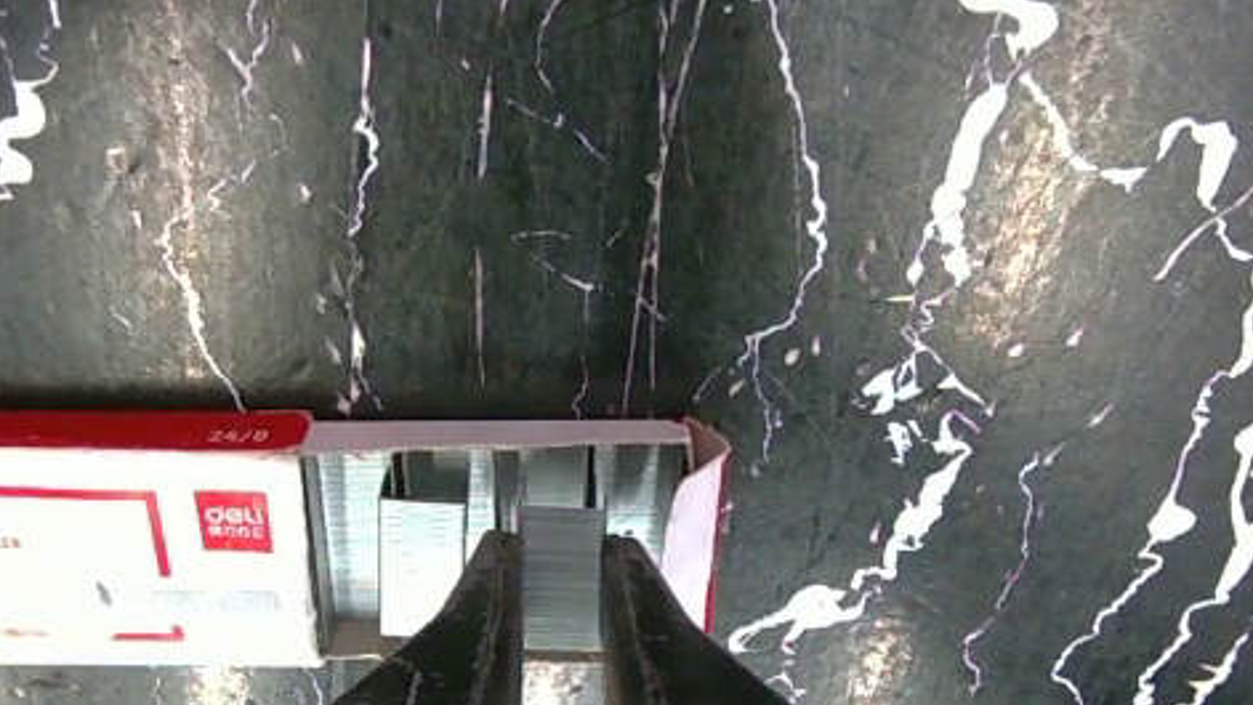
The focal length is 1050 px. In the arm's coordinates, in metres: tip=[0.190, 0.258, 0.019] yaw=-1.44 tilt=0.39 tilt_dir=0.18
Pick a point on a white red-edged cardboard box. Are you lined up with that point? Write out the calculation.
White red-edged cardboard box: pixel (19, 538)
Where the gripper would land: (571, 540)
Gap right in the image ≈ -0.077 m
Gap up in the image ≈ 0.006 m
Image right, in the arm's axes = (cos(yaw), sin(yaw)) = (cos(-1.44), sin(-1.44)) = (0.130, -0.991)
Image up, in the arm's axes = (-sin(yaw), cos(yaw)) = (0.991, 0.130)
Move = gap right × image right + gap up × image up = -0.077 × (0.130, -0.991) + 0.006 × (0.991, 0.130) = (-0.004, 0.077) m
Goal = tip + move = (0.190, 0.258) + (-0.004, 0.077) = (0.186, 0.335) m
Length of the move = √((-0.004)² + 0.077²) = 0.077 m
Lined up (within 0.02 m)? 0.077 ≥ 0.02, so no
